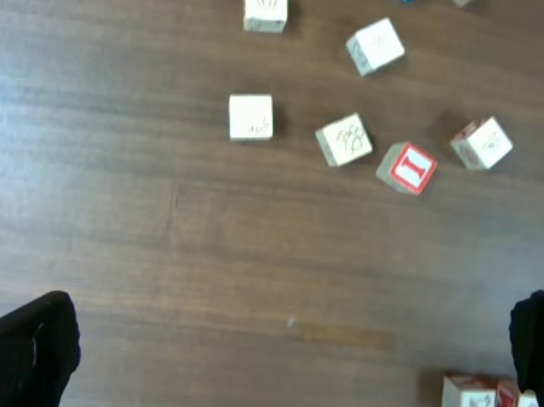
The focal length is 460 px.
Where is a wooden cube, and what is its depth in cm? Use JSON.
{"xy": [341, 138], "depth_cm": 34.3}
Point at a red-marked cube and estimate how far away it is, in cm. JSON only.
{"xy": [408, 166], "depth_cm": 35.1}
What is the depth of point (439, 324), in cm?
37.8
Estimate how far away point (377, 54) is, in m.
0.353
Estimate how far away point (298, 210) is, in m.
0.364
